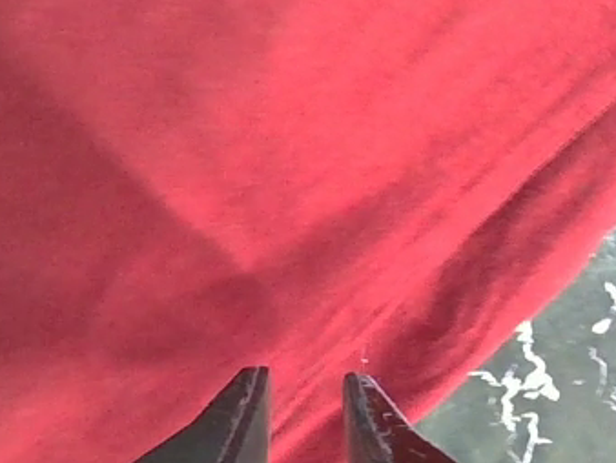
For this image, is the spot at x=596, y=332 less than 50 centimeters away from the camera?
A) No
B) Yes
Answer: B) Yes
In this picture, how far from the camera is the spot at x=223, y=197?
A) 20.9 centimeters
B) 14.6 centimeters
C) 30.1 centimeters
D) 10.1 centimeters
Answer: B) 14.6 centimeters
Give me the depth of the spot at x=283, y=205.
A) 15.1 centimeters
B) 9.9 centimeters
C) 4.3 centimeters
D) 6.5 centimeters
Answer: A) 15.1 centimeters
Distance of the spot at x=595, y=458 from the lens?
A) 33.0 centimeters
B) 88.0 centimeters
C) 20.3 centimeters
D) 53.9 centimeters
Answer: A) 33.0 centimeters
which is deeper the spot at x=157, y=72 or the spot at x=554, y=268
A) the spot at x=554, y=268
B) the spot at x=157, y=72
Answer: A) the spot at x=554, y=268
